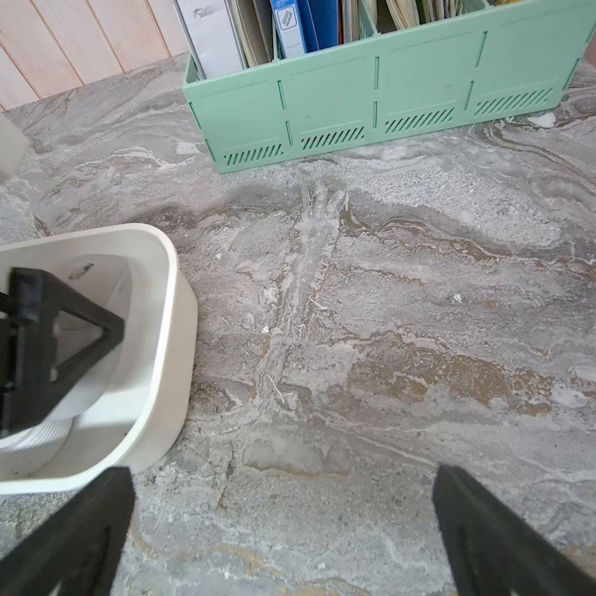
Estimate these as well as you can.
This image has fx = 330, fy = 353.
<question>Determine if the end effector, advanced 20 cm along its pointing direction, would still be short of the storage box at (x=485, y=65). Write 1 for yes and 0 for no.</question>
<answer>1</answer>
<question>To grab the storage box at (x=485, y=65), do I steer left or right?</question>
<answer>Right.</answer>
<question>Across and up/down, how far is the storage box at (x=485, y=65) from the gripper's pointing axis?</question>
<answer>16.2 cm to the right, 12.2 cm up.</answer>
